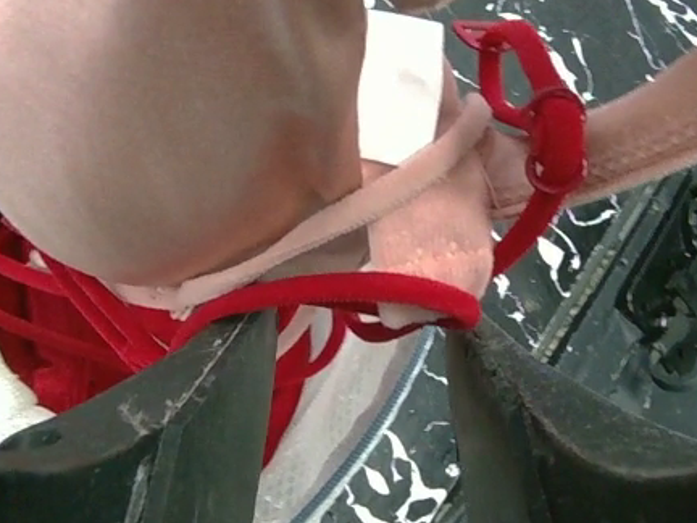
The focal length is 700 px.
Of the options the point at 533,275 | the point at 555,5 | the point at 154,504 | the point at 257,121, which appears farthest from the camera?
the point at 555,5

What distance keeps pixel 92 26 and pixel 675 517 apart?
3.29 inches

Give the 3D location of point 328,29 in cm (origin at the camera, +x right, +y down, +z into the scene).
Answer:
(-0.3, -3.0, 9.0)

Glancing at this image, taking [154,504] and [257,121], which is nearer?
[154,504]

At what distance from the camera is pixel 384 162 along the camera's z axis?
114 mm

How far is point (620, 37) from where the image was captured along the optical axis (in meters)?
0.458

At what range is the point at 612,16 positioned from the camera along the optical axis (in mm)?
456

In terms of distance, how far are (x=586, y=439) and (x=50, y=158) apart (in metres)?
0.084

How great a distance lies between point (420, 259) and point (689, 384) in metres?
0.385

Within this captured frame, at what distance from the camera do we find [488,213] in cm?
12.0

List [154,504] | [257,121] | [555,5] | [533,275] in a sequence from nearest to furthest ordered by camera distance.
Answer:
[154,504], [257,121], [533,275], [555,5]

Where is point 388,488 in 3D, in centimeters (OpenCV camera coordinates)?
(1.9, 10.4, 32.6)

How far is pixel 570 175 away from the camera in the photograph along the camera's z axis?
106 millimetres

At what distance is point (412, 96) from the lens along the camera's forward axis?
0.118 metres

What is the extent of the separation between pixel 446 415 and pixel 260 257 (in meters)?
0.249

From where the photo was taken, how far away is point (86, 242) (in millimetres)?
117

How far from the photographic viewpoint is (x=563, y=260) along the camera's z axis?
1.316 ft

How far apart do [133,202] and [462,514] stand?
287 mm

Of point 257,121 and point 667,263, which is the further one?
point 667,263

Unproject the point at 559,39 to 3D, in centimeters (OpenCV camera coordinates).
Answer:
(13.3, -13.9, 42.8)

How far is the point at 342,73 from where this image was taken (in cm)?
9.7

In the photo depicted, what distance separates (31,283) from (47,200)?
0.393 ft

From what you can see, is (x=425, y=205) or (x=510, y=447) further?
(x=425, y=205)
